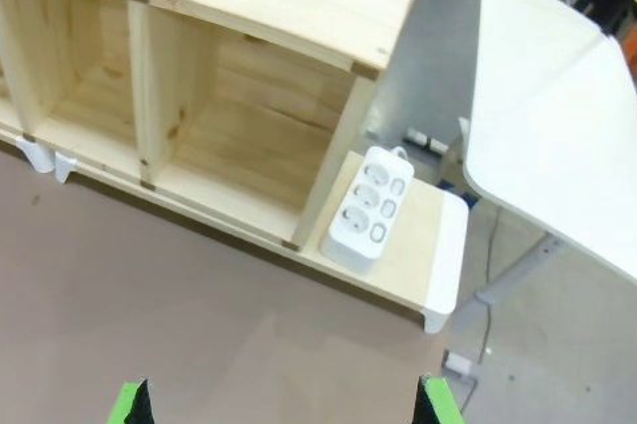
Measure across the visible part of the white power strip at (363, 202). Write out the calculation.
Real size ~ 6.8 cm
Edges: (346, 194), (395, 218)
Apparent size = sqrt((395 - 346)**2 + (218 - 194)**2) = 55 px
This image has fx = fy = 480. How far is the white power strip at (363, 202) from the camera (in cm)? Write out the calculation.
Distance = focal length * real size / apparent size = 480 * 6.8 / 55 = 59.3 cm
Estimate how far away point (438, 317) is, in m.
0.58
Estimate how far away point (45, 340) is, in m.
0.52
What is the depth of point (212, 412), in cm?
52.2
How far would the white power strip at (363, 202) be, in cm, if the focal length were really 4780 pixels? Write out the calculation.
Distance = focal length * real size / apparent size = 4780 * 6.8 / 55 = 591.0 cm
